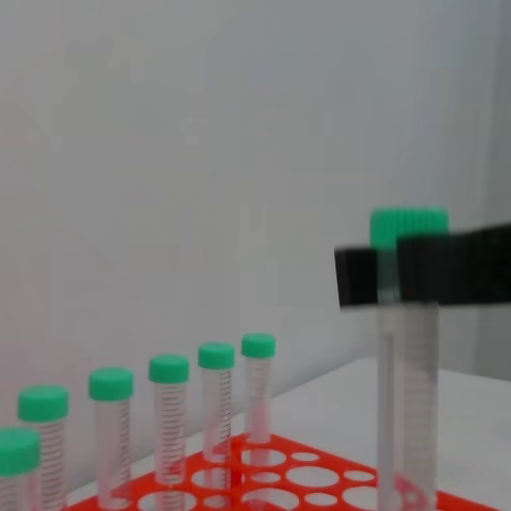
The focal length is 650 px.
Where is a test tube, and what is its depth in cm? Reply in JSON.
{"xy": [111, 383], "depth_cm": 31.6}
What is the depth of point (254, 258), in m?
0.567
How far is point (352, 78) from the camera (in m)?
0.678
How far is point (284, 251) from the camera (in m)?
0.602
